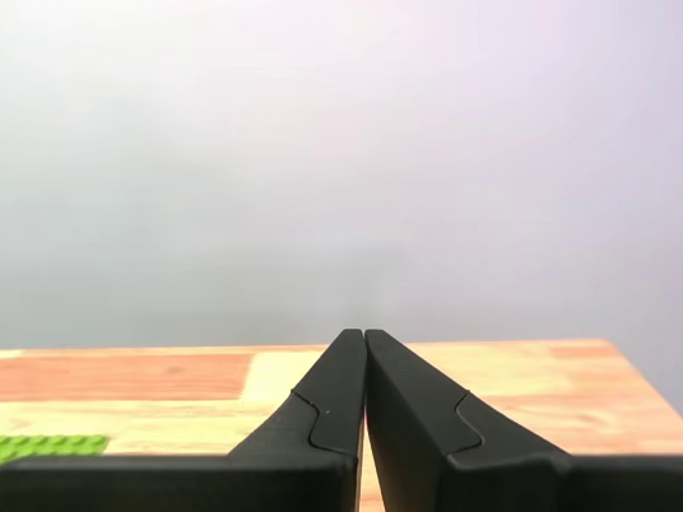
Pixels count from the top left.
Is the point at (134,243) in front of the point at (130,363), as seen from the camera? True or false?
False
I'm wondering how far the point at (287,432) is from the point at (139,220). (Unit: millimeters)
1065 mm
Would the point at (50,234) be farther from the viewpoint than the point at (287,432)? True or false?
True
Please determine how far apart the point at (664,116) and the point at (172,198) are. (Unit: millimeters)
952 mm
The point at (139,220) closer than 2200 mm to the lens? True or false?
True
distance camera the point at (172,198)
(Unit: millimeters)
1018 mm
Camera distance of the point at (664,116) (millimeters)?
941 mm
